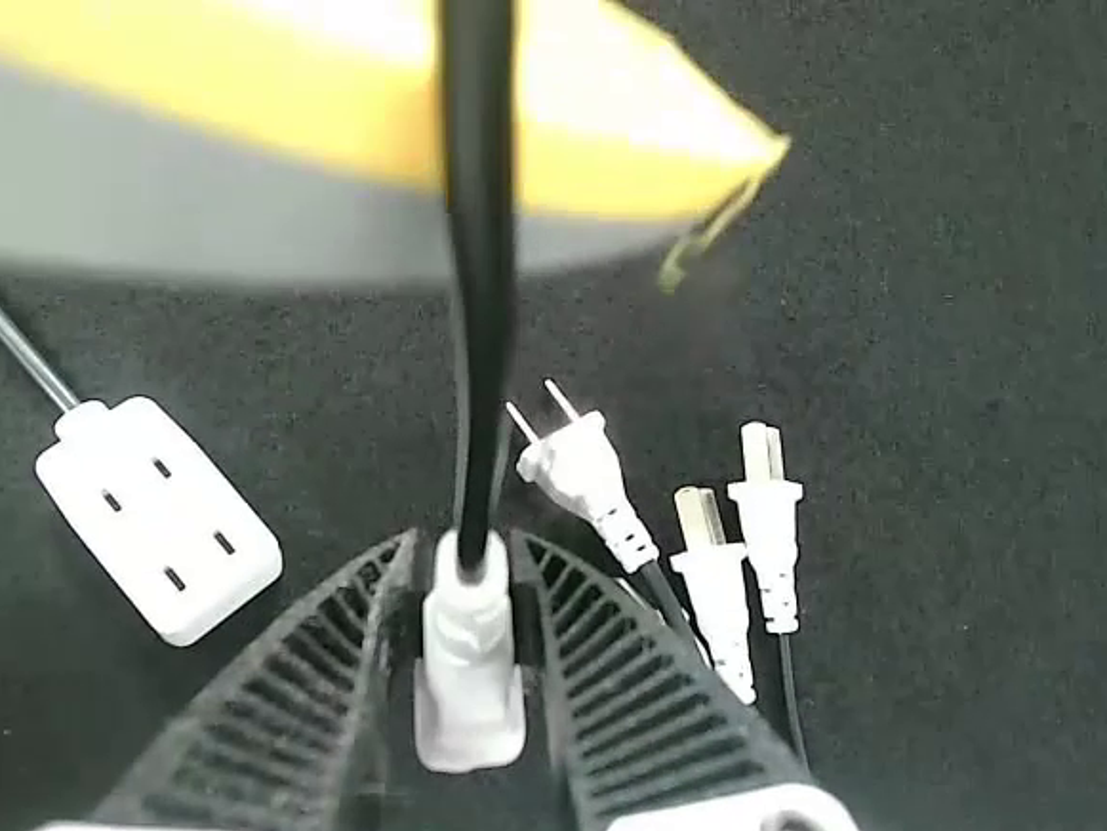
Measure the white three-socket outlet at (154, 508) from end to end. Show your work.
Actual span ≈ 5.5 cm
Edges: (74, 410), (236, 610)
Span in pixels = √((236 − 74)² + (610 − 410)²) = 257 px
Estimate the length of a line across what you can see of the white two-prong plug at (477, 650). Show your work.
Actual span ≈ 1.2 cm
Edges: (423, 650), (513, 650)
Span in pixels = 513 − 423 = 90 px
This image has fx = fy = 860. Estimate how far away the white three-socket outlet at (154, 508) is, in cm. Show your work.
Depth = focal length × actual span / span in pixels = 860 × 5.5 / 257 = 18.4 cm
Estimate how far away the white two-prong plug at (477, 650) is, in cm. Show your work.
Depth = focal length × actual span / span in pixels = 860 × 1.2 / 90 = 11.5 cm
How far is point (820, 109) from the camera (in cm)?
27.9
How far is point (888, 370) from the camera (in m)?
0.256
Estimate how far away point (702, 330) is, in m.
0.246
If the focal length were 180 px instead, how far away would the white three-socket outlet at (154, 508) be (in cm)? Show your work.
Depth = focal length × actual span / span in pixels = 180 × 5.5 / 257 = 3.9 cm
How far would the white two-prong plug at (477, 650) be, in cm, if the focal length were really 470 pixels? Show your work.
Depth = focal length × actual span / span in pixels = 470 × 1.2 / 90 = 6.3 cm
